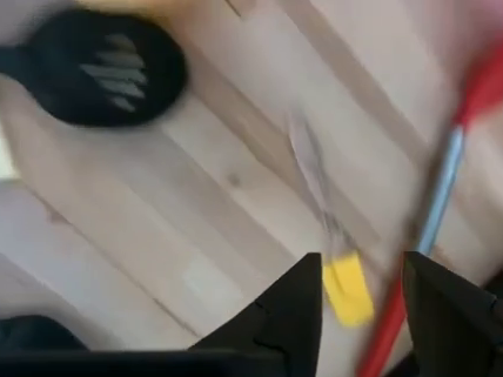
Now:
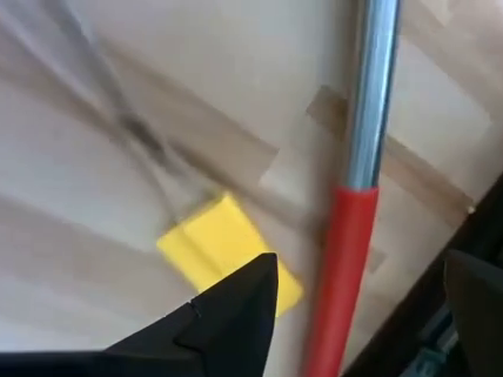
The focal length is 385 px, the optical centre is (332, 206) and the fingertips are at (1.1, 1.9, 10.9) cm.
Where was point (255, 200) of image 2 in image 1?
[365, 259]
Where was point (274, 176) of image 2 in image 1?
[375, 250]
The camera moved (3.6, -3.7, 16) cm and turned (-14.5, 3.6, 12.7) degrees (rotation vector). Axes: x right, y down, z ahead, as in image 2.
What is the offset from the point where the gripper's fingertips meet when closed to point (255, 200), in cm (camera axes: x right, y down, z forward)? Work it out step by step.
In image 1: (365, 259)
Lens distortion: small
Without the rotation = (365, 259) rotated by (14.5, -3.6, -12.7) degrees = (341, 156)
Disparity in x = 341 - 255 = 86 px
Pixels from centre = 341 - 332 = 9 px
Depth = (focal length * move right - pixels from centre * move ahead) / disparity = (385 * 3.6 - 9 * 16) / 86 = (1386 - 144) / 86 = 1242 / 86 = 14.4 cm
Right of the camera = (x - centre x) * depth / focal length = (255 - 332) * 14.4 / 385 = -2.9 cm
Down from the camera = (y - centre y) * depth / focal length = (200 - 206) * 14.4 / 385 = -0.2 cm
From the fingertips = (right, down, depth) - fingertips = (-2.9, -0.2, 14.4) - (1.1, 1.9, 10.9) = (-4.0, -2.1, 3.5) cm
Would closing now pinch that exact spot? no
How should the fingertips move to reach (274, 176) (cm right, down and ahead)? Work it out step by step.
In image 1: (375, 250)
Lens distortion: small
Without the rotation = (375, 250) rotated by (14.5, -3.6, -12.7) degrees = (349, 145)
Disparity in x = 349 - 274 = 75 px
Pixels from centre = 349 - 332 = 17 px
Depth = (focal length * move right - pixels from centre * move ahead) / disparity = (385 * 3.6 - 17 * 16) / 75 = (1386 - 272) / 75 = 1114 / 75 = 14.9 cm
Right of the camera = (x - centre x) * depth / focal length = (274 - 332) * 14.9 / 385 = -2.2 cm
Down from the camera = (y - centre y) * depth / focal length = (176 - 206) * 14.9 / 385 = -1.2 cm
From the fingertips = (right, down, depth) - fingertips = (-2.2, -1.2, 14.9) - (1.1, 1.9, 10.9) = (-3.3, -3.1, 4.0) cm
Would closing now pinch that exact spot? no
